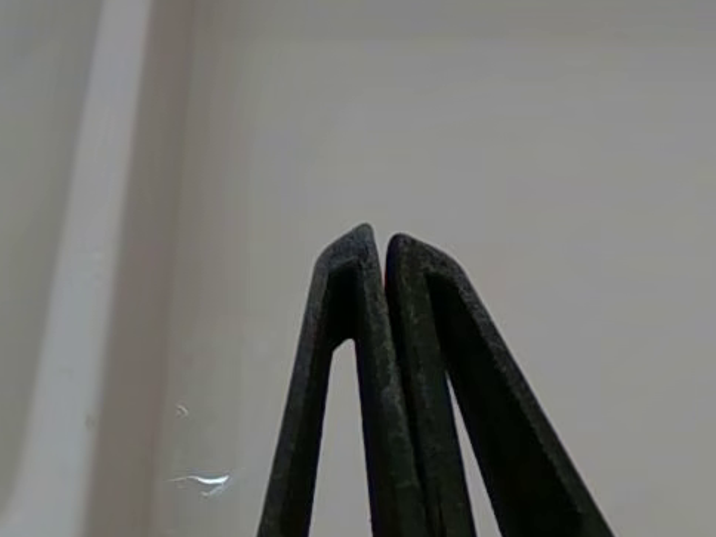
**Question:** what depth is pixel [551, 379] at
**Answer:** 0.288 meters.

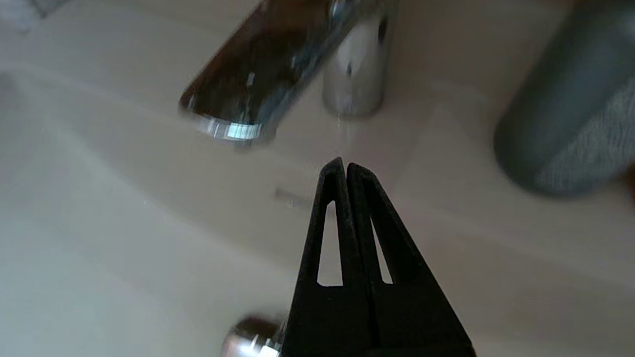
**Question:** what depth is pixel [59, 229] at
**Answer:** 0.330 meters.

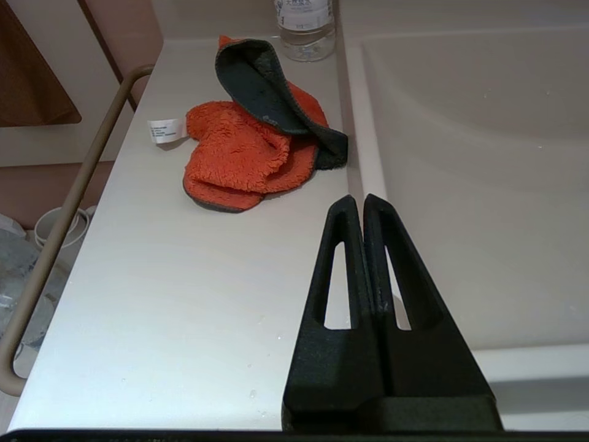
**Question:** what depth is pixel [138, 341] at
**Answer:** 0.277 meters.

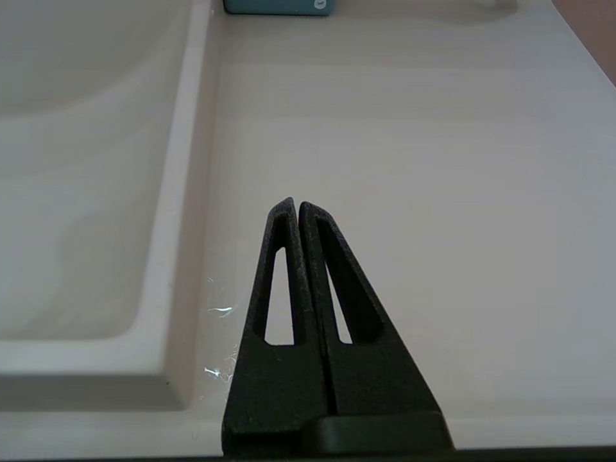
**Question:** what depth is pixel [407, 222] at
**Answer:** 0.313 meters.

